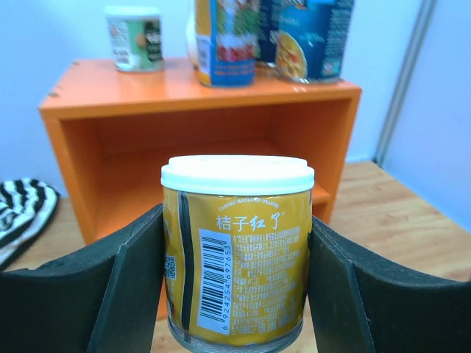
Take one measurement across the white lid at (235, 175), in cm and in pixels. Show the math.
Physical size ≈ 5.8 cm
Opposite edges: (162, 175), (313, 175)
Apparent size = 313 − 162 = 151 px
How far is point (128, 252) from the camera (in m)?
0.09
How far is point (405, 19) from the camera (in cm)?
75.7
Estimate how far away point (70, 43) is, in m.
0.58
